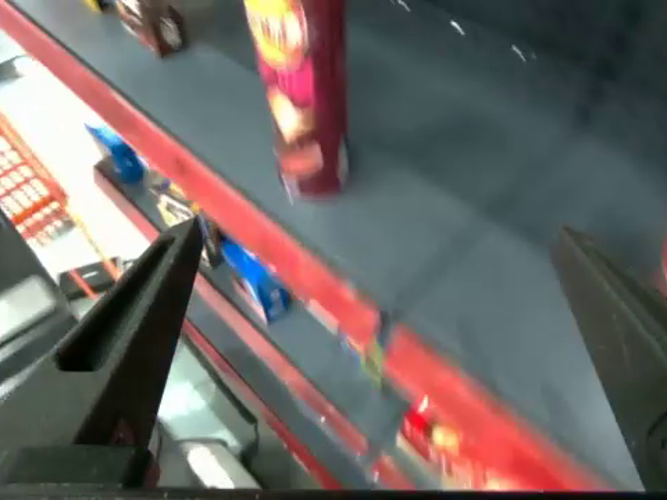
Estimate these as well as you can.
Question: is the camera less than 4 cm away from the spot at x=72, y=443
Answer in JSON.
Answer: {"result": false}

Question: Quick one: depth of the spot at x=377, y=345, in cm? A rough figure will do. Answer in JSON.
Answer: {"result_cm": 36}

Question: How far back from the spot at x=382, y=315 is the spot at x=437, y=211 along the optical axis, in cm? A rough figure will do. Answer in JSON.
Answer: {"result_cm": 5}

